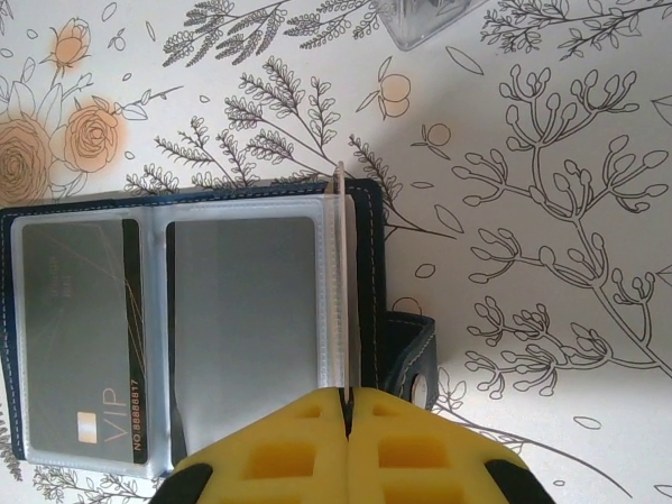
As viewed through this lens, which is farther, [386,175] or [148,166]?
[148,166]

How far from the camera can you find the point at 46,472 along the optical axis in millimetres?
184

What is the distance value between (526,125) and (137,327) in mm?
142

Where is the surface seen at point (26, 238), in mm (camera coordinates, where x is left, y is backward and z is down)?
(118, -167, -5)

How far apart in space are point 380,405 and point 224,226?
8.5 centimetres

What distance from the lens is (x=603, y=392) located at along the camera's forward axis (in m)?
0.121

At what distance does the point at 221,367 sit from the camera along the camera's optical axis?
0.475ft

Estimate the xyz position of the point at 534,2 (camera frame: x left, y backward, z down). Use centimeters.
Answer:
(-5.7, -12.3, -7.2)

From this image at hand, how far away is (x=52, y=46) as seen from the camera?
0.580 feet

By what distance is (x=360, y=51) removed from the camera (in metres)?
0.139

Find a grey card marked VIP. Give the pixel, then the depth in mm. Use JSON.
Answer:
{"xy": [81, 335], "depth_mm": 160}

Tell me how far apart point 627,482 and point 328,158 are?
128 millimetres

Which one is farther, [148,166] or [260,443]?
[148,166]

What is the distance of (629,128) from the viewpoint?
4.60 inches

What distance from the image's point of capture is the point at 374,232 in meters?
0.136

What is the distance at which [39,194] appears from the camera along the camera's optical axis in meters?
0.181

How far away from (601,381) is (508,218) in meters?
0.052

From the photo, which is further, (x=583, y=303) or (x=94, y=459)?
(x=94, y=459)
